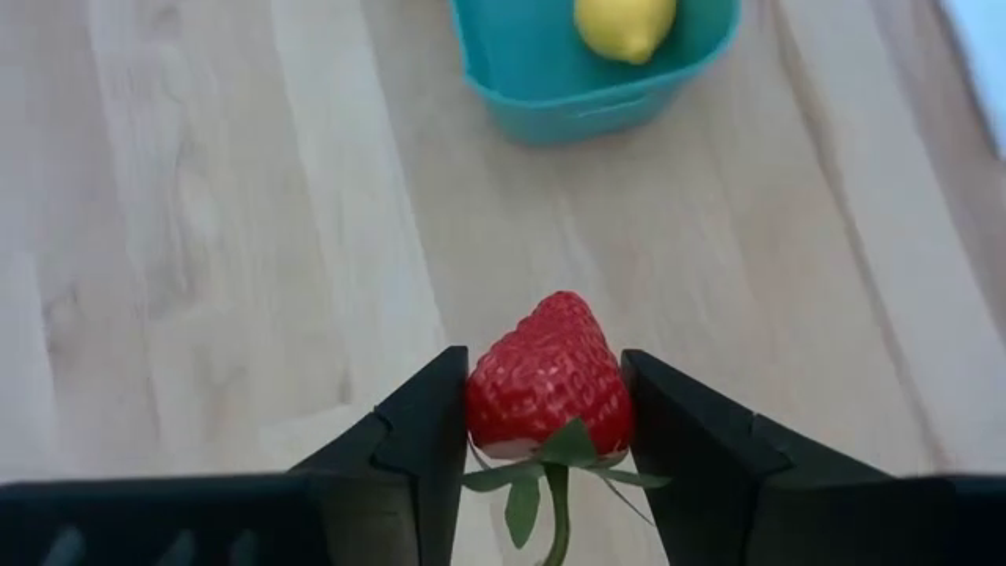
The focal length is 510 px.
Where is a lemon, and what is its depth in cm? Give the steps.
Position in the image: (623, 25)
Edges: (580, 32), (667, 32)
Apparent span = 667 - 580 = 87 px
Actual span ~ 3.6 cm
Distance = focal length * actual span / apparent span = 510 * 3.6 / 87 = 21.1 cm
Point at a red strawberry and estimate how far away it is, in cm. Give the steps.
Position in the image: (546, 378)
Edges: (471, 377), (619, 372)
Apparent span = sqrt((619 - 471)**2 + (377 - 372)**2) = 148 px
Actual span ~ 2.7 cm
Distance = focal length * actual span / apparent span = 510 * 2.7 / 148 = 9.3 cm
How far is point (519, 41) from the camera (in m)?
0.243
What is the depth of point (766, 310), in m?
0.222
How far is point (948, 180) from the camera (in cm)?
22.4
